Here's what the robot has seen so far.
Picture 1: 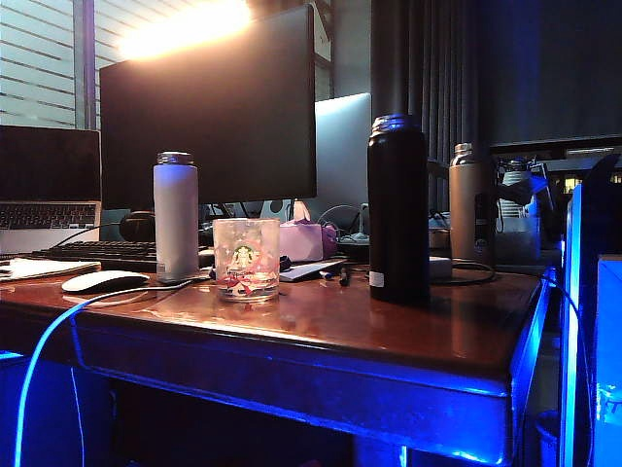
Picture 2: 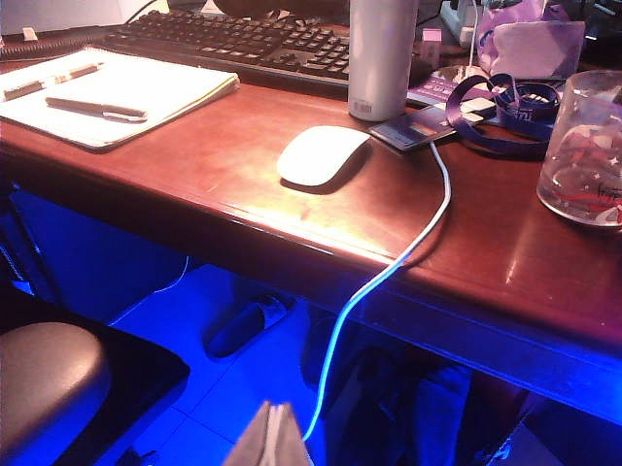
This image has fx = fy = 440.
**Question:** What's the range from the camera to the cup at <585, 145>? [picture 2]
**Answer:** ~29.8 centimetres

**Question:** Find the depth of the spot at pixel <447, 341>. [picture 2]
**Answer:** ~29.4 centimetres

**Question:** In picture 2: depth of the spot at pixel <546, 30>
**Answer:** ~50.1 centimetres

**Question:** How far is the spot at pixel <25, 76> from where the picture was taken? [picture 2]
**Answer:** ~57.7 centimetres

